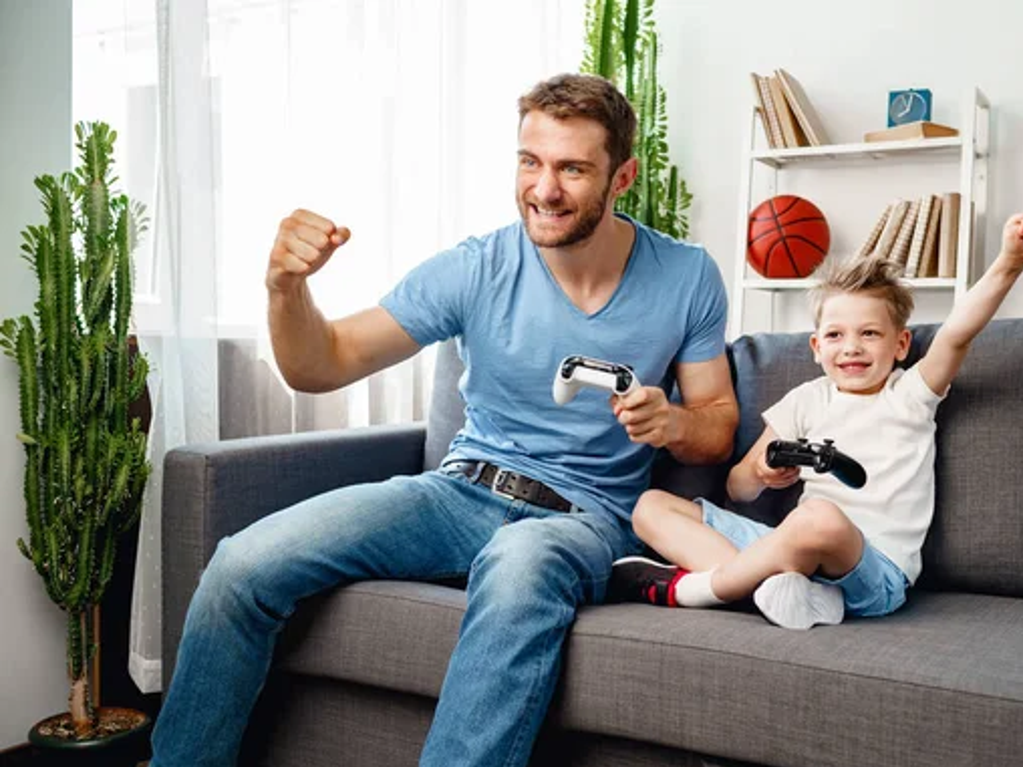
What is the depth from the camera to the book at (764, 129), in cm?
364.5
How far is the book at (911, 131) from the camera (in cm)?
340.8
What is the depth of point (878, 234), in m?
3.461
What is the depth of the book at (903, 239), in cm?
338.7
